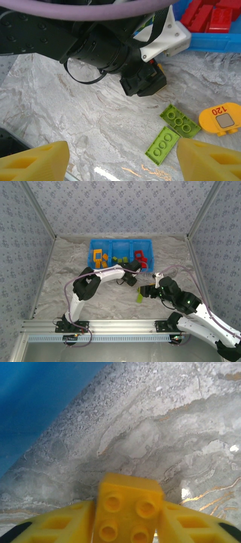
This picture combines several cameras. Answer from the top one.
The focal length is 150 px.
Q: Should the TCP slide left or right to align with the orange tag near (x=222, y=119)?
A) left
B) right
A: B) right
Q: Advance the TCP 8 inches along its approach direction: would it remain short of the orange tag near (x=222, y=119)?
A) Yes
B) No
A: B) No
